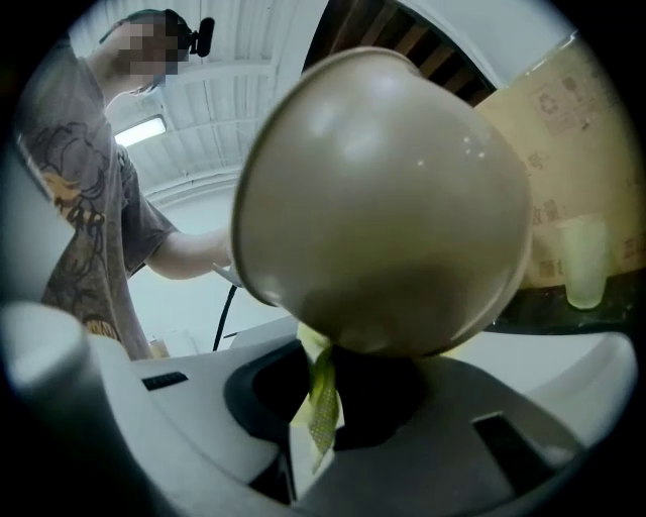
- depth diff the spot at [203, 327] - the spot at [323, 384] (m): 1.60
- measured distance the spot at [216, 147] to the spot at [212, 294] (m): 1.99
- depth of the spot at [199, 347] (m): 1.59
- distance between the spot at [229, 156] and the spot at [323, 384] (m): 2.62
